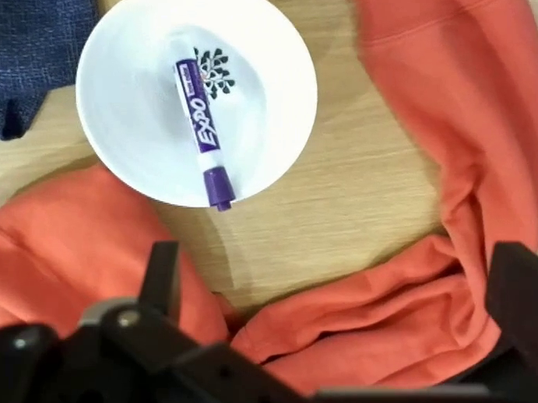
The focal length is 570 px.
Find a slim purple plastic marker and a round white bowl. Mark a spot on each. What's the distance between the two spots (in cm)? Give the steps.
Slim purple plastic marker: at (204, 129), depth ≈ 37.6 cm
Round white bowl: at (135, 95), depth ≈ 40.1 cm
Gap across the image ≈ 5.7 cm
Depth gap = 40.1 - 37.6 = 2.5 cm
Total distance = √(gap across the image² + depth gap²) = √(5.7² + 2.5²) = 6.2 cm
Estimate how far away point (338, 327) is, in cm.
49.5
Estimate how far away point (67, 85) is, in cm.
40.3
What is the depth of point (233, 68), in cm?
40.7
